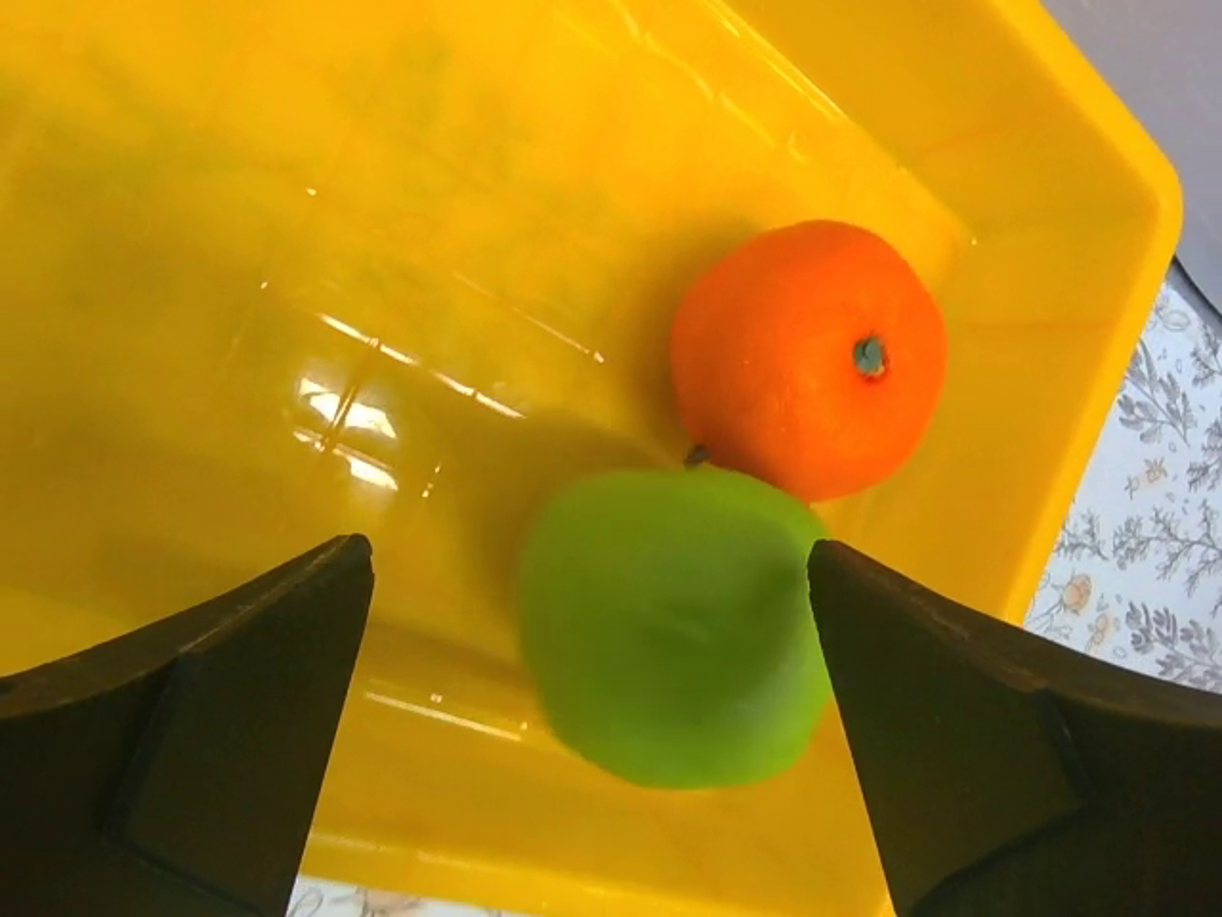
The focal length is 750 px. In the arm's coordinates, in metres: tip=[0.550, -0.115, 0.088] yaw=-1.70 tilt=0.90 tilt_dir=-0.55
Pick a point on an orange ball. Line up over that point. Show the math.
Orange ball: at (808, 344)
Spot straight below the gripper: (543, 536)
Error right in the picture ≈ 0.060 m
Error up in the picture ≈ 0.044 m
Picture right, in the arm's axes = (cos(yaw), sin(yaw)) = (cos(-1.70), sin(-1.70)) = (-0.129, -0.992)
Picture up, in the arm's axes = (-sin(yaw), cos(yaw)) = (0.992, -0.129)
Move = error right · picture right + error up · picture up = 0.060 · (-0.129, -0.992) + 0.044 · (0.992, -0.129) = (0.036, -0.065) m
Goal = tip + move = (0.550, -0.115) + (0.036, -0.065) = (0.586, -0.180) m
Distance to move = √(0.036² + (-0.065)²) = 0.074 m
Lined up already (within 0.02 m)? 0.074 ≥ 0.02, so no
